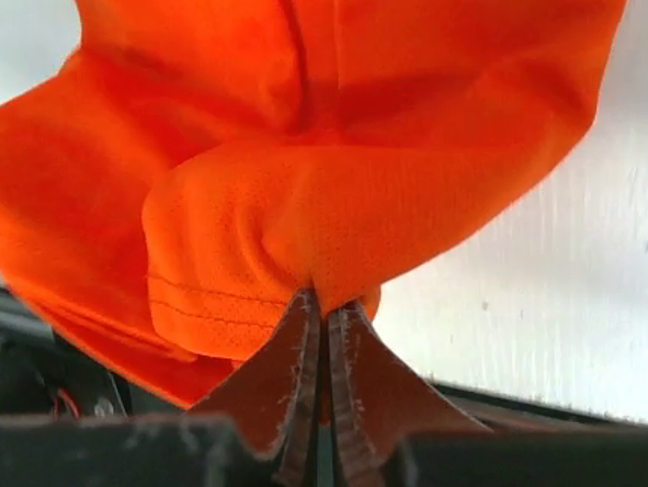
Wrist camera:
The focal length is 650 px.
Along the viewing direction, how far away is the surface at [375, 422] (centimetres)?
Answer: 7.4 cm
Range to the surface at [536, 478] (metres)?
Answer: 0.031 m
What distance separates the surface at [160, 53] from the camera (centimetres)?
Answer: 26.1 cm
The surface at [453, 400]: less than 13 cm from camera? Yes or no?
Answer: no
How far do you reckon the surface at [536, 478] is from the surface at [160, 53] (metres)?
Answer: 0.258 m
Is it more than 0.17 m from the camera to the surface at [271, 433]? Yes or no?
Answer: no
